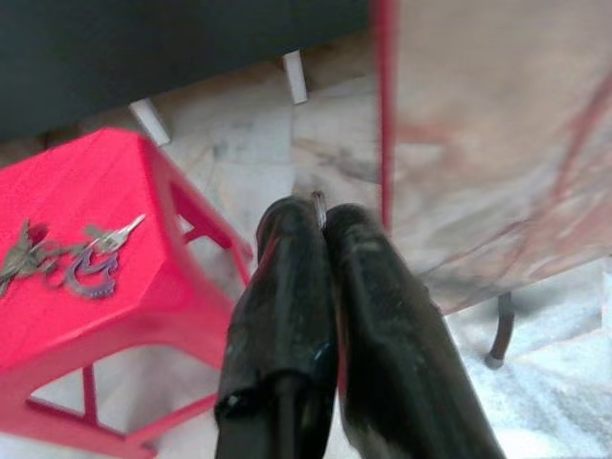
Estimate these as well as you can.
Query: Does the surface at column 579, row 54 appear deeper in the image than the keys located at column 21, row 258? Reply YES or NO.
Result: NO
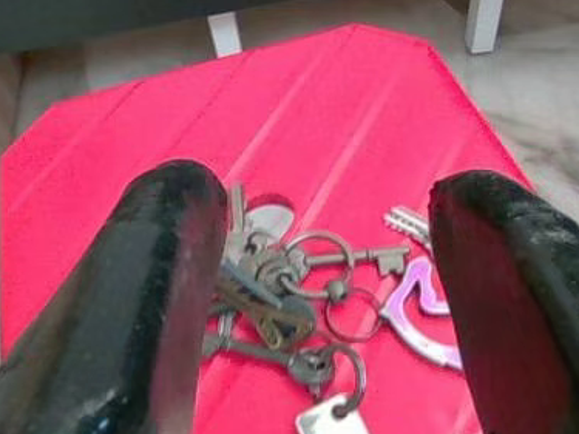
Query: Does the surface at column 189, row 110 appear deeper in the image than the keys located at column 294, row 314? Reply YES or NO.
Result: YES
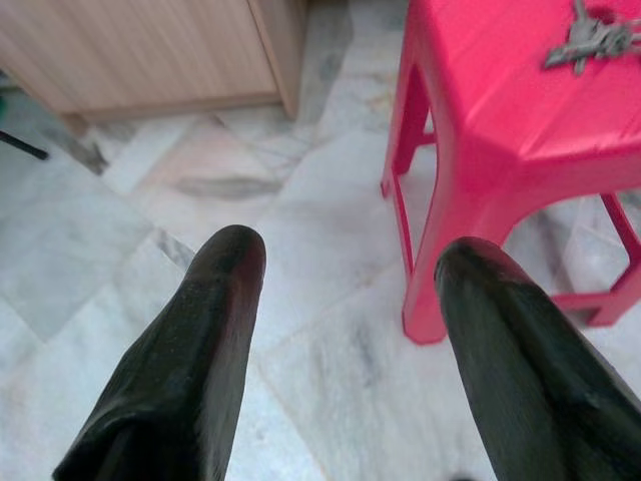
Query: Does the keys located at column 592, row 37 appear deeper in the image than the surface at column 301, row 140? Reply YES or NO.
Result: NO
